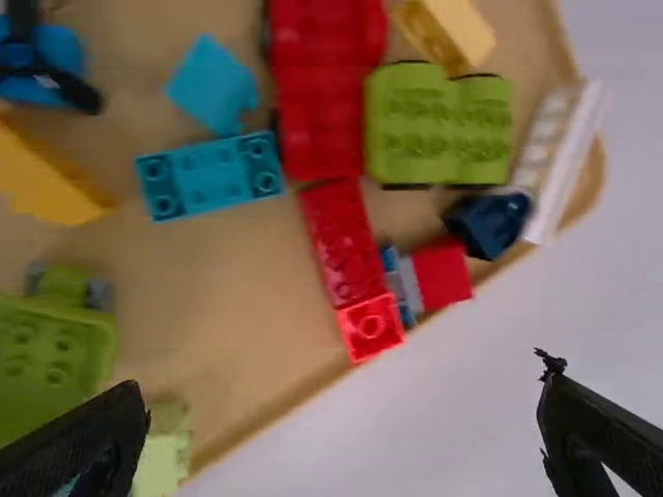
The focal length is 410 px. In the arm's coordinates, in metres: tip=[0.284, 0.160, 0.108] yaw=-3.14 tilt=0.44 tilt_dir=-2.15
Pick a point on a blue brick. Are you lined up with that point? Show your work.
Blue brick: pixel (194, 180)
Going straight down, the gripper lands at: (279, 291)
Error right in the picture ≈ -0.041 m
Error up in the picture ≈ 0.059 m
Picture right, in the arm's axes = (cos(yaw), sin(yaw)) = (cos(-3.14), sin(-3.14)) = (-1.000, -0.002)
Picture up, in the arm's axes = (-sin(yaw), cos(yaw)) = (0.002, -1.000)
Move = error right × picture right + error up × picture up = -0.041 × (-1.000, -0.002) + 0.059 × (0.002, -1.000) = (0.041, -0.059) m
Target = tip + move = (0.284, 0.160) + (0.041, -0.059) = (0.325, 0.101) m
Distance to move = √(0.041² + (-0.059)²) = 0.072 m
Lined up (within 0.02 m)? 0.072 ≥ 0.02, so no
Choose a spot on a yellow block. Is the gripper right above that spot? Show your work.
Yellow block: pixel (47, 186)
Going straight down, the gripper lands at: (279, 291)
Error right in the picture ≈ -0.098 m
Error up in the picture ≈ 0.055 m
Picture right, in the arm's axes = (cos(yaw), sin(yaw)) = (cos(-3.14), sin(-3.14)) = (-1.000, -0.002)
Picture up, in the arm's axes = (-sin(yaw), cos(yaw)) = (0.002, -1.000)
Move = error right × picture right + error up × picture up = -0.098 × (-1.000, -0.002) + 0.055 × (0.002, -1.000) = (0.098, -0.055) m
Target = tip + move = (0.284, 0.160) + (0.098, -0.055) = (0.382, 0.105) m
Distance to move = √(0.098² + (-0.055)²) = 0.112 m
Lined up (within 0.02 m)? 0.112 ≥ 0.02, so no
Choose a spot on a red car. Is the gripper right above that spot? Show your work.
Red car: pixel (325, 44)
Going straight down, the gripper lands at: (279, 291)
Error right in the picture ≈ 0.020 m
Error up in the picture ≈ 0.123 m
Picture right, in the arm's axes = (cos(yaw), sin(yaw)) = (cos(-3.14), sin(-3.14)) = (-1.000, -0.002)
Picture up, in the arm's axes = (-sin(yaw), cos(yaw)) = (0.002, -1.000)
Move = error right × picture right + error up × picture up = 0.020 × (-1.000, -0.002) + 0.123 × (0.002, -1.000) = (-0.020, -0.123) m
Target = tip + move = (0.284, 0.160) + (-0.020, -0.123) = (0.264, 0.037) m
Distance to move = √((-0.020)² + (-0.123)²) = 0.125 m
Lined up (within 0.02 m)? 0.125 ≥ 0.02, so no
